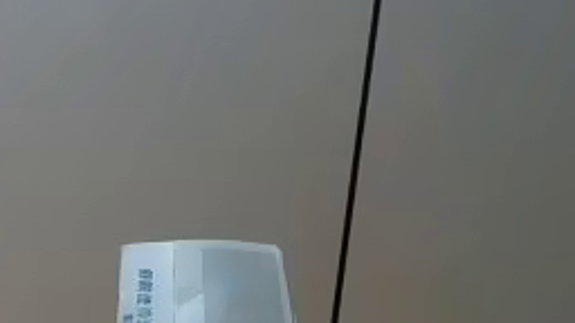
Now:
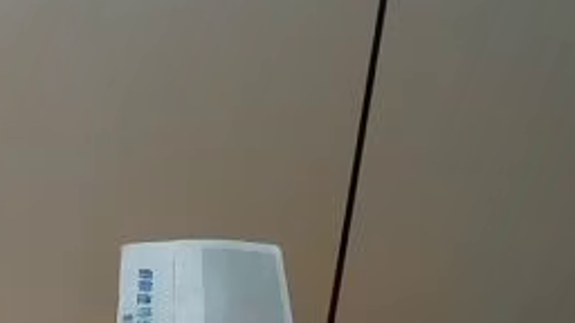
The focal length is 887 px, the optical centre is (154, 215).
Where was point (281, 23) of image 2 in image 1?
[261, 193]
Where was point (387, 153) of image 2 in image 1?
[364, 314]
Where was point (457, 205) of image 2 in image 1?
out of view
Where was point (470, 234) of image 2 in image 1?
out of view
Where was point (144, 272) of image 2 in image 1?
moved
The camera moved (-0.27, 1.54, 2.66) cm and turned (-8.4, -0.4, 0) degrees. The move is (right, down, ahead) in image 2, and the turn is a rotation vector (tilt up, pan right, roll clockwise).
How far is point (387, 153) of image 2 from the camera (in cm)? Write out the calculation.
In image 1: (364, 314)
Lens distortion: small
Corrected for the turn = (364, 314) rotated by (8.4, 0.4, 0) degrees = (369, 184)
Shift in y = 184 - 153 = 31 px
Pixels from centre = 184 - 215 = -31 px
Depth = (focal length · move down - pixels from centre · move ahead) / shift = (887 · 1.54 - (-31) · 2.66) / 31 = (1365.98 - (-82.46)) / 31 = 1448.44 / 31 = 46.7 cm
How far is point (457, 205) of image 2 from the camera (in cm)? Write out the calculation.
In image 1: out of view, so can't triangulate
Estimated depth ≈ 48.2 cm
